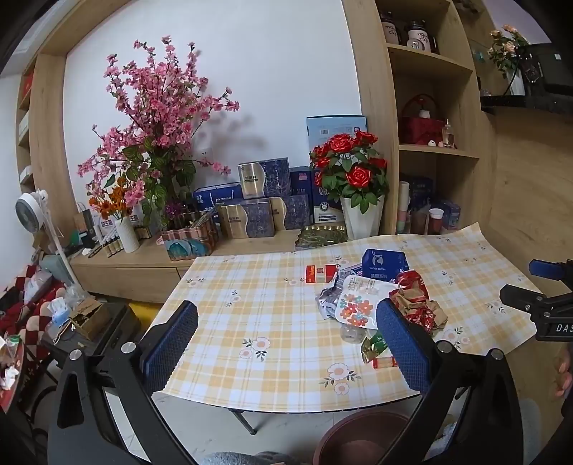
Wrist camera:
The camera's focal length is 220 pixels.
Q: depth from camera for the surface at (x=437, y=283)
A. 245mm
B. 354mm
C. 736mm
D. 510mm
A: D
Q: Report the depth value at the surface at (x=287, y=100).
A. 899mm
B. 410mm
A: A
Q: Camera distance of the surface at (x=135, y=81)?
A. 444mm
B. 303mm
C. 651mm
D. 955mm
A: C
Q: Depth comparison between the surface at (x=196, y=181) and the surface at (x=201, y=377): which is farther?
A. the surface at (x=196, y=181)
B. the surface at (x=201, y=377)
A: A
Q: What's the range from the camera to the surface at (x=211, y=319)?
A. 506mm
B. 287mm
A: A
